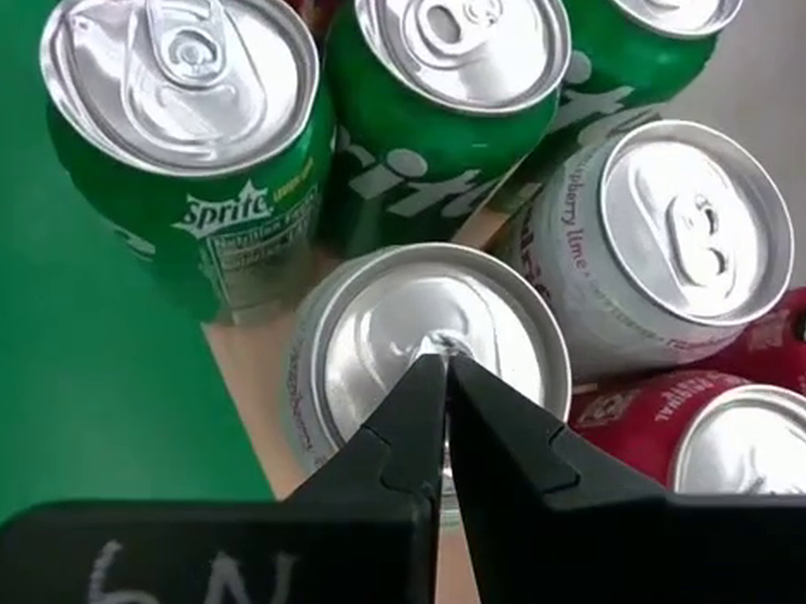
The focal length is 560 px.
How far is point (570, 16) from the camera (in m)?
0.157
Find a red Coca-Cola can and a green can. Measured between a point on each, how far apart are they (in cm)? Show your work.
Red Coca-Cola can: at (720, 434), depth ~ 11.9 cm
Green can: at (447, 52), depth ~ 12.8 cm
Difference across the image ~ 10.3 cm
Depth difference = 12.8 - 11.9 = 0.9 cm
Straight-line distance = sqrt(difference across the image**2 + depth difference**2) = sqrt(10.3**2 + 0.9**2) = 10.3 cm
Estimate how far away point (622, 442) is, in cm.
13.0
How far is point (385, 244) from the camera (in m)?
0.192
